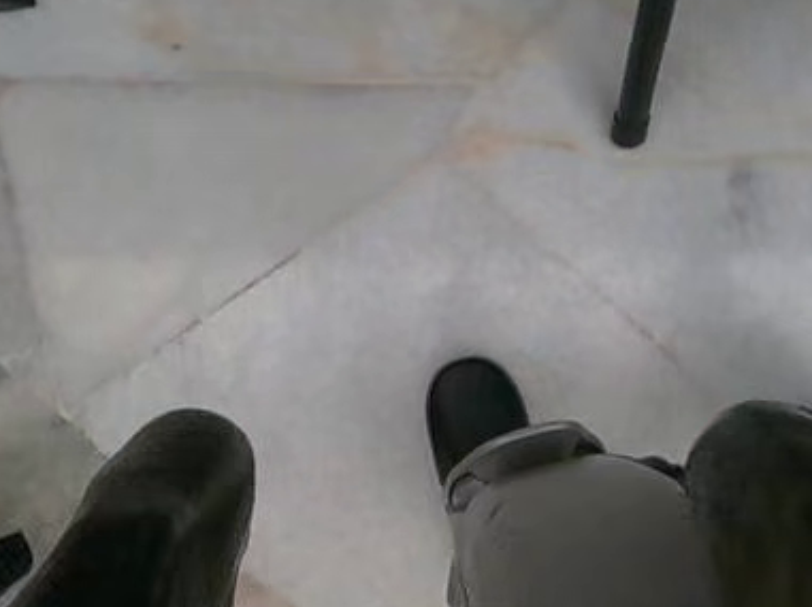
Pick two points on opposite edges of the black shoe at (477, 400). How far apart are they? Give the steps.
True size ≈ 6.6 cm
Edges: (429, 433), (511, 379)
Size in the image = sqrt((511 - 429)^2 + (433 - 379)^2) = 98 px
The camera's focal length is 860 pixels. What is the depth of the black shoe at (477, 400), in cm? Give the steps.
Distance from the camera = focal length * true size / size in the image = 860 * 6.6 / 98 = 57.9 cm
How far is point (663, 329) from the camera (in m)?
0.582
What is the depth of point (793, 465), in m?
0.084
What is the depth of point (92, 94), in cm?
57.2
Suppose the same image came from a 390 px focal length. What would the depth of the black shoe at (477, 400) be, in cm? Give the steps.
Distance from the camera = focal length * true size / size in the image = 390 * 6.6 / 98 = 26.3 cm
